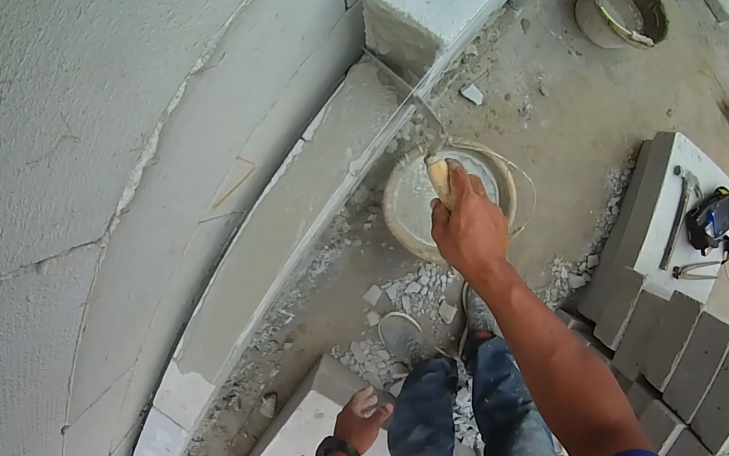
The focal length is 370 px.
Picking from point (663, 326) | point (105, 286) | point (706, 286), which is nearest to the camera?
point (105, 286)

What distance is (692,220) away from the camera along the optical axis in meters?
0.698

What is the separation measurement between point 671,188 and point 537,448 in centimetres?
74.3

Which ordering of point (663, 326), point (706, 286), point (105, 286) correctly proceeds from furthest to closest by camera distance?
point (706, 286)
point (663, 326)
point (105, 286)

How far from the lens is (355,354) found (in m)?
1.023

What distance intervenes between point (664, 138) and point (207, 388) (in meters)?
1.253

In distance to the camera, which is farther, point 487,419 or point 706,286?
point 706,286

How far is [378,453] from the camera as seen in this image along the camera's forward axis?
0.945 meters

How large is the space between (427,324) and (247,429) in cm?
75.3

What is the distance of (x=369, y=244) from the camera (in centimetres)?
98.3

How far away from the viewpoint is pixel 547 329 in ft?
1.104

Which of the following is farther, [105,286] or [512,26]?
[512,26]

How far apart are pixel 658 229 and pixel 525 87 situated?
52.9 cm

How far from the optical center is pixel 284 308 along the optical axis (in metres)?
1.011

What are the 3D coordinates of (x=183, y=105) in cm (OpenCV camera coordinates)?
(-13.8, -9.6, 24.6)

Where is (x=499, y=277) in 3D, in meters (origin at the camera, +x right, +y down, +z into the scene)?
(0.144, 0.052, 0.371)

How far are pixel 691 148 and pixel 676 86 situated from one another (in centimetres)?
37.6

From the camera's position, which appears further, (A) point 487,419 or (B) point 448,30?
(A) point 487,419

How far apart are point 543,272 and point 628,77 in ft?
2.289

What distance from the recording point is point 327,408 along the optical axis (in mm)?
856

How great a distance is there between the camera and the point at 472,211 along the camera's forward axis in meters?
0.400

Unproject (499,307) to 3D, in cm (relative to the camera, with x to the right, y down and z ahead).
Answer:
(14.3, 8.3, 36.5)

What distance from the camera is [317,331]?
104.2cm
